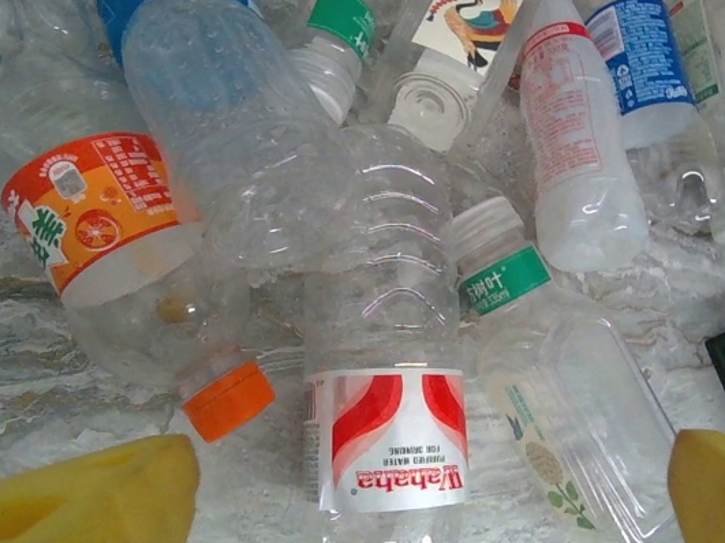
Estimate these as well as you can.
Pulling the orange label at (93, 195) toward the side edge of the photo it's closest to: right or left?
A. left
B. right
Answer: A
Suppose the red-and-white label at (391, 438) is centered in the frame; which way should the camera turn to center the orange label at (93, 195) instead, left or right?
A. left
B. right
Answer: A
